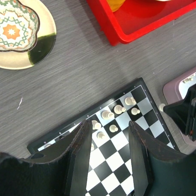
From the wrist camera view, how far is the patterned dish @ (12,32) from the fingertips?
=> around 28.0 centimeters
